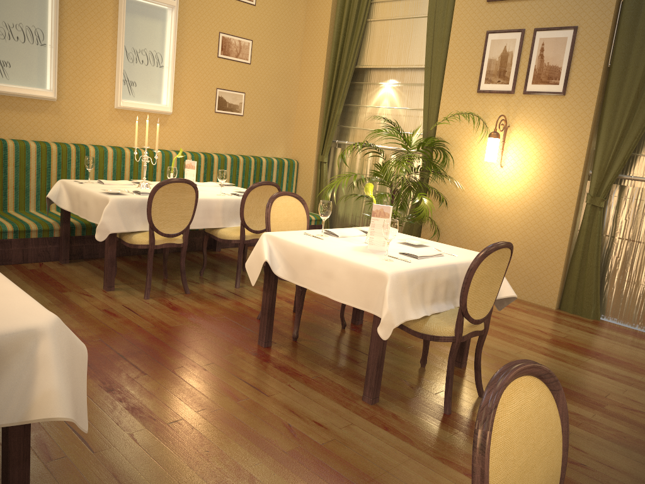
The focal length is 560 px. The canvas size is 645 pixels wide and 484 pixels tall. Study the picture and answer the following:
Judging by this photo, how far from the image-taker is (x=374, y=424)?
2811 mm

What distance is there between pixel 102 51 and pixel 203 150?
160 cm

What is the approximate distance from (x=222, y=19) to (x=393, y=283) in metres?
5.06

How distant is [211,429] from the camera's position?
2.60 meters

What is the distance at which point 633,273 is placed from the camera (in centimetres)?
506

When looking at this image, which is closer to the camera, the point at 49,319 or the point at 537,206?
the point at 49,319

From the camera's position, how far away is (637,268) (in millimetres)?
5036

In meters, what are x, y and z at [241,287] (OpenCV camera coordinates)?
(-0.71, 0.40, 4.93)

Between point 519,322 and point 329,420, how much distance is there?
8.70 feet

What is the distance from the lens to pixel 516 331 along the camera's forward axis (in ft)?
15.0

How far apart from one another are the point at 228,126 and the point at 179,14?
141 cm

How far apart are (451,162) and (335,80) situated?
6.83 ft

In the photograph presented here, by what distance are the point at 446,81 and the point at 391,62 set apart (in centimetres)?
94

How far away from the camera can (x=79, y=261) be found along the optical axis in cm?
517

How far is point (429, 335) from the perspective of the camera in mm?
3006

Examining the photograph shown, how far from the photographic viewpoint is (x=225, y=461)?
2359 millimetres

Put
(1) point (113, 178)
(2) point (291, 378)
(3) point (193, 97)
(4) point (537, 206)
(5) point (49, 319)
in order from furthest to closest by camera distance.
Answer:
(3) point (193, 97) > (1) point (113, 178) > (4) point (537, 206) > (2) point (291, 378) > (5) point (49, 319)

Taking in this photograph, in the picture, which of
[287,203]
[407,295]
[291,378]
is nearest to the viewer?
[407,295]

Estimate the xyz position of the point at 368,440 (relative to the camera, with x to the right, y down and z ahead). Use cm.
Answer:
(22, 94, 265)

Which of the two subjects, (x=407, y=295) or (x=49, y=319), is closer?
(x=49, y=319)

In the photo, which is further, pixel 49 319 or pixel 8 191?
pixel 8 191

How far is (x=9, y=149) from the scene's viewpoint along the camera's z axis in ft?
17.1

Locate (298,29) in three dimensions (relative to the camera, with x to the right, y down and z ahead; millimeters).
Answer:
(-319, -2861, 7539)
